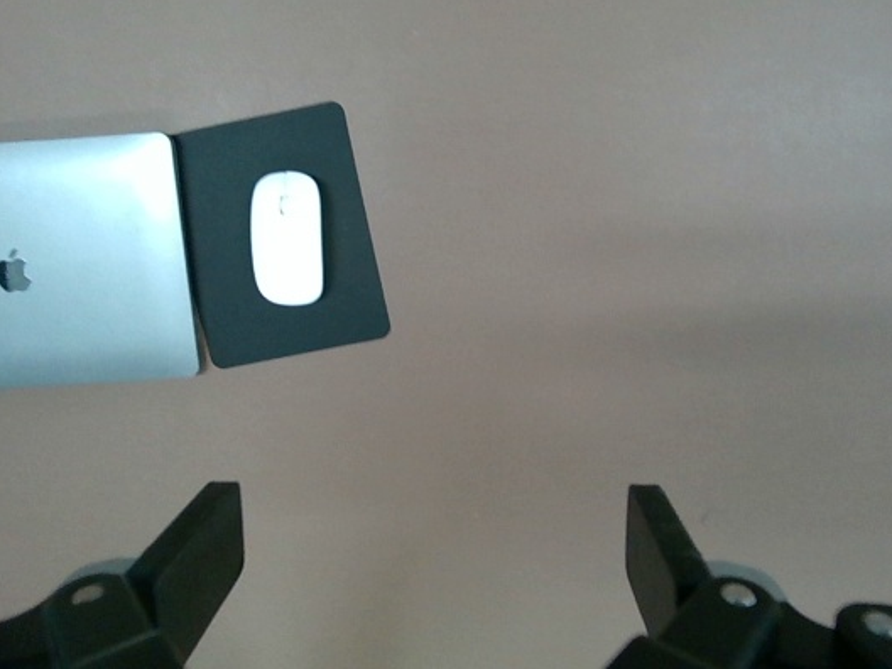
Operator: How wide must the gripper open to fit around the white mouse?
(A) 2.3 inches
(B) 1.2 inches
(C) 3.2 inches
(D) 1.6 inches
Robot: A
Operator: What's the span of the white mouse along its longest direction?
(A) 4.4 inches
(B) 2.3 inches
Robot: A
